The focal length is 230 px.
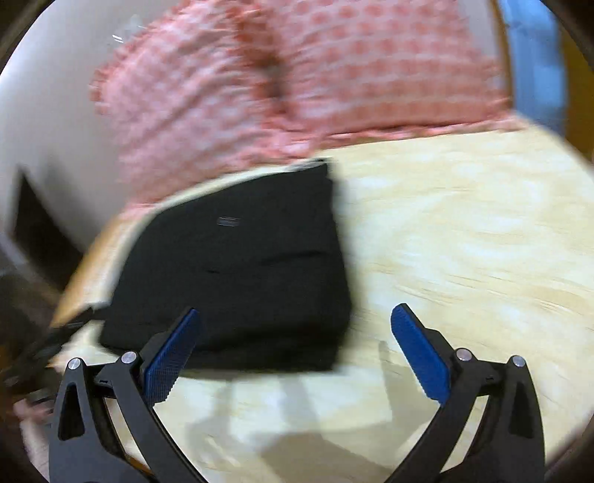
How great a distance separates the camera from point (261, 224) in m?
0.22

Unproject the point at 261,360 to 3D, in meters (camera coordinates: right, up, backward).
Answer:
(-0.022, -0.076, -0.134)

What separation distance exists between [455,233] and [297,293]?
0.496 feet

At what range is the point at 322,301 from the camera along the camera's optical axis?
13.5cm

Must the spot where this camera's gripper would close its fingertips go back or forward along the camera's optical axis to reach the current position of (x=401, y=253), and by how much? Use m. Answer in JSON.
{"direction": "forward", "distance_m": 0.052}

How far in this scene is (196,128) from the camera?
0.37 metres

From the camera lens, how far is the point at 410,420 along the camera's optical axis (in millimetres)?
94

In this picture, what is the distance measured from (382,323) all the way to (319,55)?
0.37 meters

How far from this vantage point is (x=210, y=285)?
0.643 ft

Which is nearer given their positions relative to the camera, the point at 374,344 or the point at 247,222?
the point at 374,344

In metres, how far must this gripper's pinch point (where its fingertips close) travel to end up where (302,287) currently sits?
0.02

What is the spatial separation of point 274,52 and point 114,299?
0.52m

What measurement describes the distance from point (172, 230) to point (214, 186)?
0.513ft

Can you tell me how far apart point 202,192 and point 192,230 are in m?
0.18

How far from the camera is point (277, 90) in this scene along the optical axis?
0.41 metres

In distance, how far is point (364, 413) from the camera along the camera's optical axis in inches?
4.33

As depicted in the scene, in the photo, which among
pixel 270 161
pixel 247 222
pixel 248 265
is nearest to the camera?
pixel 248 265

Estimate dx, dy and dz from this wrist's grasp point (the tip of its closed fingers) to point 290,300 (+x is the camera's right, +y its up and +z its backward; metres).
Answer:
(-0.004, 0.000, -0.013)

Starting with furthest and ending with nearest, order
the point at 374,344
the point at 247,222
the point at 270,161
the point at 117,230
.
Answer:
1. the point at 117,230
2. the point at 270,161
3. the point at 247,222
4. the point at 374,344

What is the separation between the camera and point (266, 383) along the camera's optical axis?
14.5cm

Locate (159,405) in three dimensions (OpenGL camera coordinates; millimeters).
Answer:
(-131, -156, -149)

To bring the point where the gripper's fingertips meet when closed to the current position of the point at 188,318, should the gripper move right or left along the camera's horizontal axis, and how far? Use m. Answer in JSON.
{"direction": "left", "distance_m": 0.052}

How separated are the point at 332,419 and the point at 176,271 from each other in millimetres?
213

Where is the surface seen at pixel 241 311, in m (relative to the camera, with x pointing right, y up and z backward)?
(-0.037, -0.048, -0.151)

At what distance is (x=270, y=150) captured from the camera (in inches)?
14.53

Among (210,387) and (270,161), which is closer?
(210,387)

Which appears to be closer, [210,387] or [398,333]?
[398,333]
